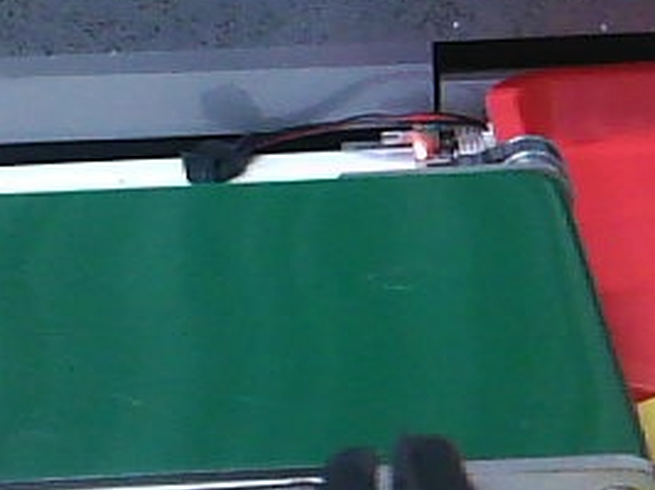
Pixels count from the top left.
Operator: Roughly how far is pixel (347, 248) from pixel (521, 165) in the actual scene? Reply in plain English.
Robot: A string stretched from pixel (347, 248) to pixel (521, 165) would measure 0.078 metres.
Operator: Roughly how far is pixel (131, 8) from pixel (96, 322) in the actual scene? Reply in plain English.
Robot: A string stretched from pixel (131, 8) to pixel (96, 322) would measure 0.244 metres.
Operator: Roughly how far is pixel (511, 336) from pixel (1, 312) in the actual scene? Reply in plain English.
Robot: A string stretched from pixel (511, 336) to pixel (1, 312) would measure 0.147 metres.
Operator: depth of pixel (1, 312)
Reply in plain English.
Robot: The distance from the camera to pixel (1, 312) is 0.356 metres.
